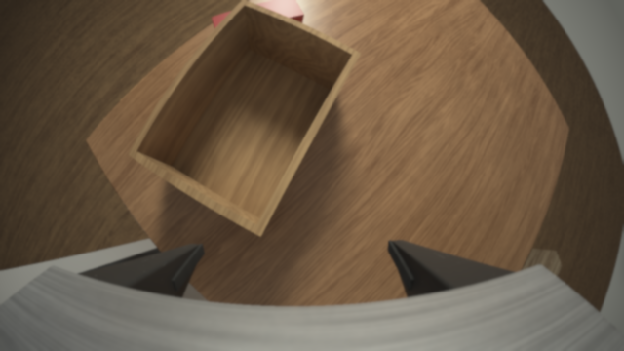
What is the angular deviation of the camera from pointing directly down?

11 degrees

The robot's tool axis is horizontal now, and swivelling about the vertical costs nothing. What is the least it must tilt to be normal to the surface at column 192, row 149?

90 degrees

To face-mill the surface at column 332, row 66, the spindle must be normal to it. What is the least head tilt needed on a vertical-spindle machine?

90 degrees

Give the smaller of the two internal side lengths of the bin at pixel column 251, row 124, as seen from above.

4.7 inches

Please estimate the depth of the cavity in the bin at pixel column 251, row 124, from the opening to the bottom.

3.3 inches

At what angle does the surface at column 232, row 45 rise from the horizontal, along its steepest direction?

90 degrees

